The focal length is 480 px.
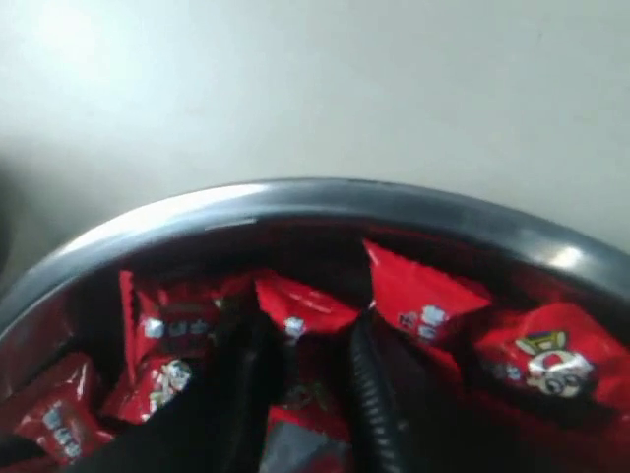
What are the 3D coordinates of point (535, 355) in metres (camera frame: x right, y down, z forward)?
(0.042, 0.026, 0.093)

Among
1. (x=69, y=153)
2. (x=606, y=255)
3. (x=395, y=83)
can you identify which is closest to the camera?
(x=606, y=255)

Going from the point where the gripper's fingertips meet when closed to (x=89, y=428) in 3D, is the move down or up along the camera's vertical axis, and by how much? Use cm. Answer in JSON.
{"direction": "down", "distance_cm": 2.3}

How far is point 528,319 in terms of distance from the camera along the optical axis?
0.093 metres

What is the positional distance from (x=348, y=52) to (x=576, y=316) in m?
0.077

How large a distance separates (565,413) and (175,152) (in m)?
0.110

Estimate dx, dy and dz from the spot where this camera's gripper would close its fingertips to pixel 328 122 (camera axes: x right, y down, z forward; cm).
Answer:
(0.4, -5.6, 0.4)

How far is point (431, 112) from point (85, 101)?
3.84 inches

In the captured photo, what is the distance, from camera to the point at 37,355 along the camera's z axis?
0.398 feet

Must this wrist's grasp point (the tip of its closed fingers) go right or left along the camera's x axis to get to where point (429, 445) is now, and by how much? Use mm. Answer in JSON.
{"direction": "right", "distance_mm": 17}

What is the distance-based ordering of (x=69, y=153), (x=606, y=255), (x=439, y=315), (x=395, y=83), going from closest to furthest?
(x=606, y=255) → (x=439, y=315) → (x=395, y=83) → (x=69, y=153)

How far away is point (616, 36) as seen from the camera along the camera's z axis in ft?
0.348

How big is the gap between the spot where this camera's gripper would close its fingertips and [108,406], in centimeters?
5.8

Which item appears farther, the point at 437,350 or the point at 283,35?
the point at 283,35

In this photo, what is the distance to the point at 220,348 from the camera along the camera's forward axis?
3.69 inches

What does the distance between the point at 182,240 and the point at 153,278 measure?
0.018 metres

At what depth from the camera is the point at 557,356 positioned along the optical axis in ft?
0.298

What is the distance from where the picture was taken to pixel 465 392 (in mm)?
82

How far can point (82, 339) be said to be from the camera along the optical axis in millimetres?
126

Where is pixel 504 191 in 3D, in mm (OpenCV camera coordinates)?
(45, -6, 115)

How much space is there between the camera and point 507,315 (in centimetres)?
9.7

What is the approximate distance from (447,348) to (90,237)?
77 mm

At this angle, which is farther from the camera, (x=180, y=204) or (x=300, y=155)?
(x=300, y=155)

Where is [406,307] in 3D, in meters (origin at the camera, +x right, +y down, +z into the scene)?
(0.019, 0.019, 0.100)

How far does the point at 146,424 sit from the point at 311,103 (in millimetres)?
83

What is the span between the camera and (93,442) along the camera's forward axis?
0.065m

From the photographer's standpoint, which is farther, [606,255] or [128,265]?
[128,265]
